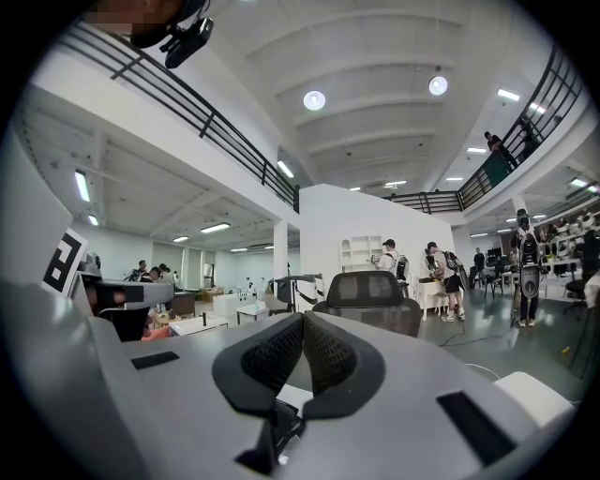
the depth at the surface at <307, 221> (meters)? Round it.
4.1

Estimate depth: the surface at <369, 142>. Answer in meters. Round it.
4.6

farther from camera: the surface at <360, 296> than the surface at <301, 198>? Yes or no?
No.

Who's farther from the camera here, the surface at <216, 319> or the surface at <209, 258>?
surface at <209, 258>

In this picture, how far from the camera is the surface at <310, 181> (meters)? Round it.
6.1

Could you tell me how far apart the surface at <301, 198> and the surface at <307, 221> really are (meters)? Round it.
0.9

